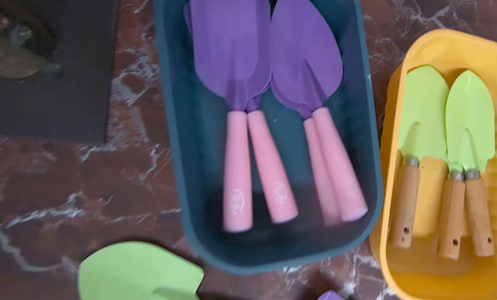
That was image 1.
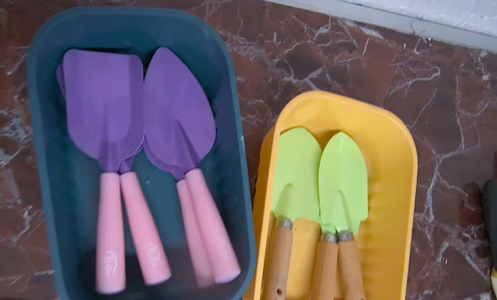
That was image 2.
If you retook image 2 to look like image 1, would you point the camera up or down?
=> down
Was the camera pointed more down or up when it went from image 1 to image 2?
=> up
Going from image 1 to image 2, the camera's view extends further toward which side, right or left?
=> right
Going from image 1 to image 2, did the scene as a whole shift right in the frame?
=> no
